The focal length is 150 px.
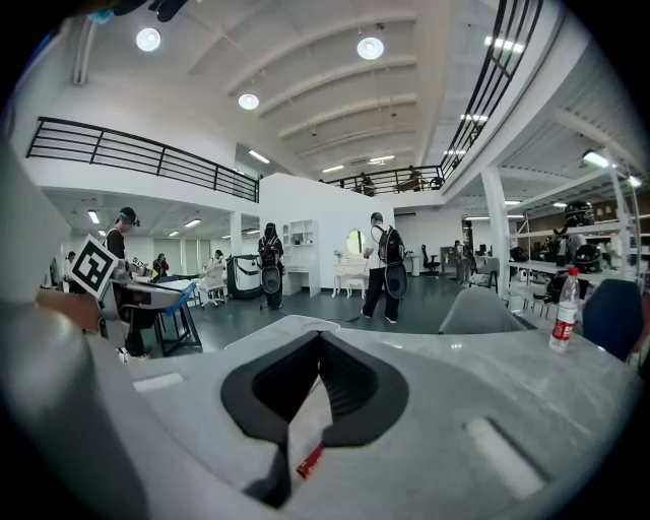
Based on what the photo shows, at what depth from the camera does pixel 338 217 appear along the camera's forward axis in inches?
142.13

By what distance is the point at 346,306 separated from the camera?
2.748 metres

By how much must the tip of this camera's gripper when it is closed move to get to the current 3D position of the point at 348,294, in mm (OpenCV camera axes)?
(590, 775, 3119)

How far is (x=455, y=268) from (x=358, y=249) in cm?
413.0

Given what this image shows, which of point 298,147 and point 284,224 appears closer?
point 284,224

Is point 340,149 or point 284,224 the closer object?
point 284,224

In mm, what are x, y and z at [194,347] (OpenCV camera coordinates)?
(-1551, 1124, 1373)

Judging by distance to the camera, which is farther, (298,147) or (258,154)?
(298,147)

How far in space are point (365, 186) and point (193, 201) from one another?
5159 mm

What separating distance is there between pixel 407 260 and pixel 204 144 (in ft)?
24.447

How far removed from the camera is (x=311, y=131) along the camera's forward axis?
5.293 meters

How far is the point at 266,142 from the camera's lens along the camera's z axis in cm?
511.5

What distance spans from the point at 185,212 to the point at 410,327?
5.873 m

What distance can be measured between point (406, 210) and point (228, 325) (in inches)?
238.27

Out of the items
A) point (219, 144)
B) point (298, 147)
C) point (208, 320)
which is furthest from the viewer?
point (298, 147)

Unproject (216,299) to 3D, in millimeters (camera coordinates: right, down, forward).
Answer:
(-2412, 997, 3050)

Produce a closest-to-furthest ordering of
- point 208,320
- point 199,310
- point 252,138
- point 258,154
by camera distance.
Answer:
point 208,320
point 199,310
point 252,138
point 258,154

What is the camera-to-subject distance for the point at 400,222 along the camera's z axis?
5166 millimetres

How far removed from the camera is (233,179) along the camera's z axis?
162.39 inches

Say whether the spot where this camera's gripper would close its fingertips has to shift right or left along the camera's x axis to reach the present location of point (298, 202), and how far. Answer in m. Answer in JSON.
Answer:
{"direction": "left", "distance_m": 0.639}

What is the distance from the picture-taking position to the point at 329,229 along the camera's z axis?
371.4cm

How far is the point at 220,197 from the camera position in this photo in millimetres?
3531

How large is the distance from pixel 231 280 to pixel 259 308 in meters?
1.181

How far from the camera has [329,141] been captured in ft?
19.050

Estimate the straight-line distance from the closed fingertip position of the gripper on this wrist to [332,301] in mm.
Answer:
3118

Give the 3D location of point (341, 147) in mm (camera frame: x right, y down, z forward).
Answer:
(930, -5054, 6264)

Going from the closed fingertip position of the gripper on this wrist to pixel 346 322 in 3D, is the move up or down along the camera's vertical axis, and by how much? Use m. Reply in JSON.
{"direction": "down", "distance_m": 0.920}
